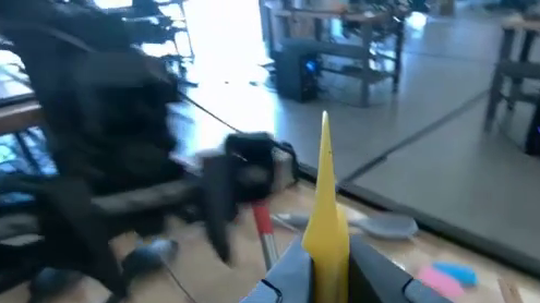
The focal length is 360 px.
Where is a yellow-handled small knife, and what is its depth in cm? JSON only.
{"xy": [326, 256], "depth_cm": 9.2}
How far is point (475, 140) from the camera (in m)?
2.796
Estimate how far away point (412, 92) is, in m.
3.808
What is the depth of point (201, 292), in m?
0.519
